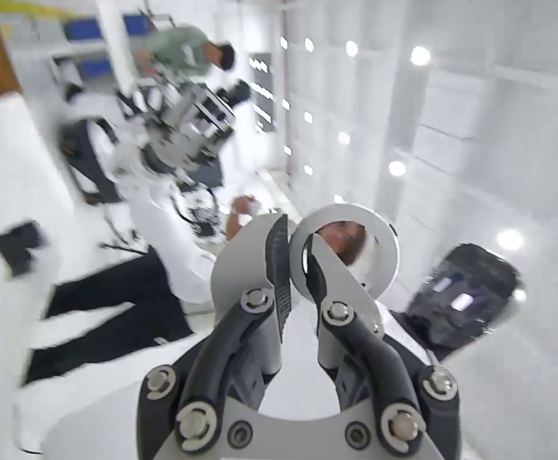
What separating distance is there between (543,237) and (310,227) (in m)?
2.93

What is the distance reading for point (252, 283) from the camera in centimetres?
10.0

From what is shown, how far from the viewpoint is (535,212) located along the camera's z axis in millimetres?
2115

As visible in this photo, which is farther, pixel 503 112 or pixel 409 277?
pixel 409 277

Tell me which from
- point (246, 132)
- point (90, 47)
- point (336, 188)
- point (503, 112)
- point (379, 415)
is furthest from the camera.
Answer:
point (246, 132)

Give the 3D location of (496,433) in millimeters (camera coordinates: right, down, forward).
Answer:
(2437, 2289, 2711)

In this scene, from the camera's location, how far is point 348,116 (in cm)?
420.0

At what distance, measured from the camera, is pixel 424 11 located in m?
2.71

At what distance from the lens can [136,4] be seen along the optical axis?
4267 mm

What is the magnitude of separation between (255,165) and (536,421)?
615.7 centimetres

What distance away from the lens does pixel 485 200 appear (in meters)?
2.49

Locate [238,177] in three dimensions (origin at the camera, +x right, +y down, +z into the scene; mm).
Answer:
(-899, -1176, 6350)

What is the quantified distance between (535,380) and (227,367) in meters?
3.57

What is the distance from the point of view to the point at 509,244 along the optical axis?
7.748 ft

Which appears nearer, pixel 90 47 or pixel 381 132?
pixel 90 47

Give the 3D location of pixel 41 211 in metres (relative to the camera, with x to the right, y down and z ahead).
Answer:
(-0.451, -0.036, 0.535)

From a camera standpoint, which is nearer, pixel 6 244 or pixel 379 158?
pixel 6 244

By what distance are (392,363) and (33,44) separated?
266.4 cm

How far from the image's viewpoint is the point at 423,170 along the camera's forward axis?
123.19 inches

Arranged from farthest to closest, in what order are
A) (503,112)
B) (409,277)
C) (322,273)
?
1. (409,277)
2. (503,112)
3. (322,273)

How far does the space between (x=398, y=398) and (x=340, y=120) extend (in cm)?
479.3

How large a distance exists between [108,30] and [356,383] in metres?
2.24

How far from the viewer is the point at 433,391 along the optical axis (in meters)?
0.07
